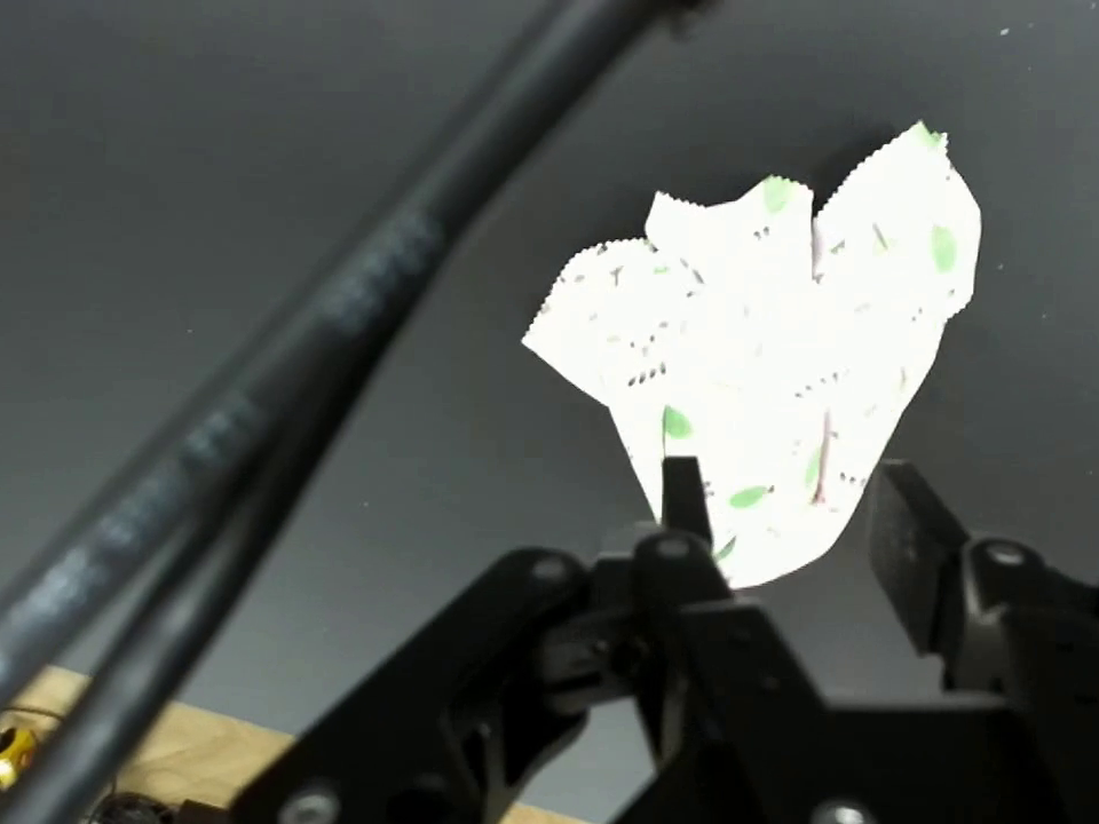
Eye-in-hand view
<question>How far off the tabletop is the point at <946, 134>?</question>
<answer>~0.0 cm</answer>
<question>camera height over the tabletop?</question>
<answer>~32.8 cm</answer>
